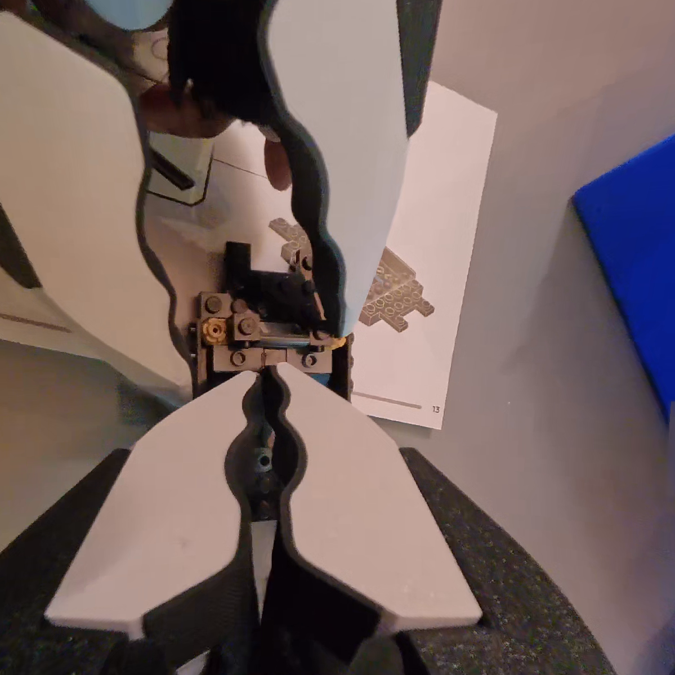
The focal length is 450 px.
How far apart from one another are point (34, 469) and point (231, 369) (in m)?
0.066

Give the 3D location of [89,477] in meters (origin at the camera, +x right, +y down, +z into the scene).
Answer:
(-0.048, 0.027, 0.078)

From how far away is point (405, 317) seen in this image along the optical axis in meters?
0.183

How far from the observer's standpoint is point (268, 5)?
0.085 metres

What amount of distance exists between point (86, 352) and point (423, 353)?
0.122m

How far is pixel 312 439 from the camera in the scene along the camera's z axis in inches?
3.76

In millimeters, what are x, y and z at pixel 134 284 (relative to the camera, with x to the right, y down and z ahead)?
(-44, -11, 93)

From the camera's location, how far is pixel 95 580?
59 millimetres

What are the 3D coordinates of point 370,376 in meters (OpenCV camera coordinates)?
(0.011, 0.016, 0.173)

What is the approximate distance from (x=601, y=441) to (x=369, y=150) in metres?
0.186

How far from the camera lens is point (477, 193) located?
0.673 ft

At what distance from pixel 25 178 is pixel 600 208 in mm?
218

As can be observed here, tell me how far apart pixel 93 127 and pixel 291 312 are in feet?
0.272

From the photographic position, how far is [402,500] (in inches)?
3.22

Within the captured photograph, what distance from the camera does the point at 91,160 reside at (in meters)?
0.079

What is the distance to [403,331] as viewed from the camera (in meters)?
0.182

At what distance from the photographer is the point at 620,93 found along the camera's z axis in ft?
0.815
